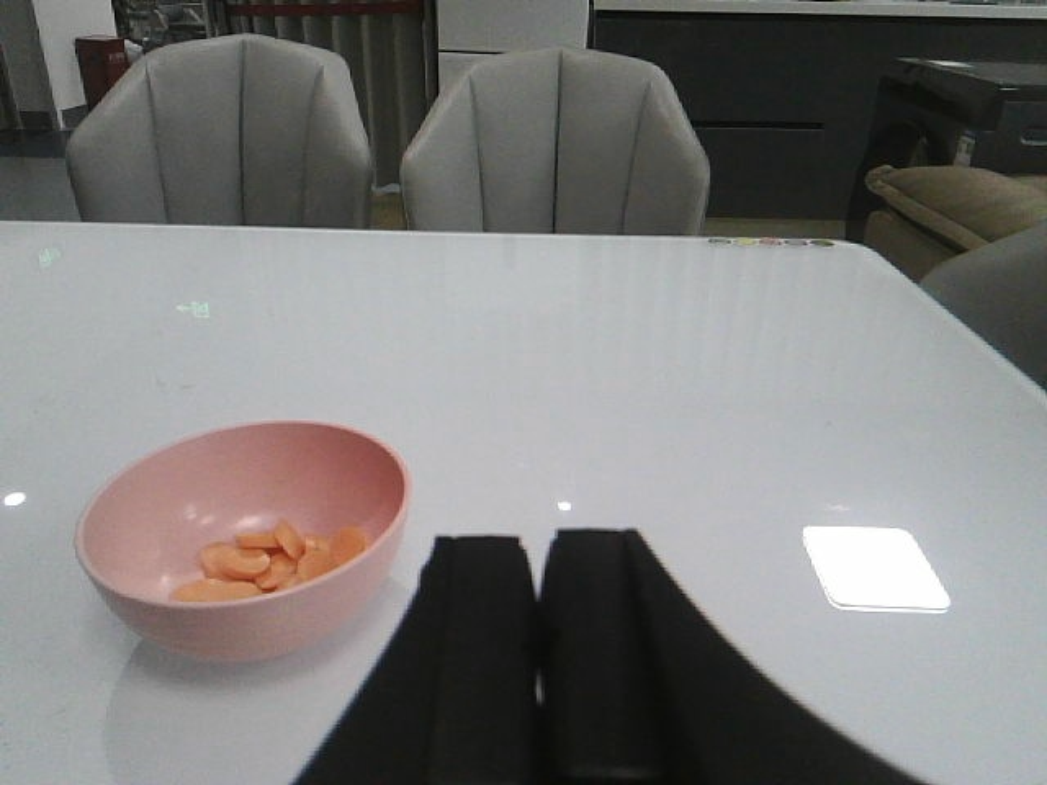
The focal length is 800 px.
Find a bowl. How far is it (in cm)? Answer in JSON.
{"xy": [223, 483], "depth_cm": 39.4}
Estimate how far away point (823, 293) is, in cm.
74.8
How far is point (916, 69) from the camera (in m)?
1.911
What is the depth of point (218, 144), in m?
1.347
